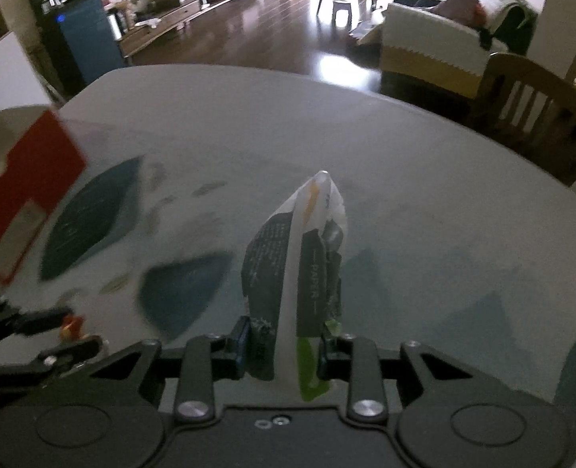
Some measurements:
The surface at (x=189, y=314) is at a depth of 22.5 centimetres.
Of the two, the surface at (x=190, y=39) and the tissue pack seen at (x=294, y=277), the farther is the surface at (x=190, y=39).
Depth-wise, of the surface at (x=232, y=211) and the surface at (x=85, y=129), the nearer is the surface at (x=232, y=211).
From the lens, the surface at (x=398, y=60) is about 138.8 centimetres away.
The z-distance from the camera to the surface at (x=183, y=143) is 33.5 centimetres.
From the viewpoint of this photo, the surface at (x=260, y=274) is 12.4 centimetres away.
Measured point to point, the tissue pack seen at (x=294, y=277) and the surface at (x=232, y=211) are 18.0 centimetres apart.
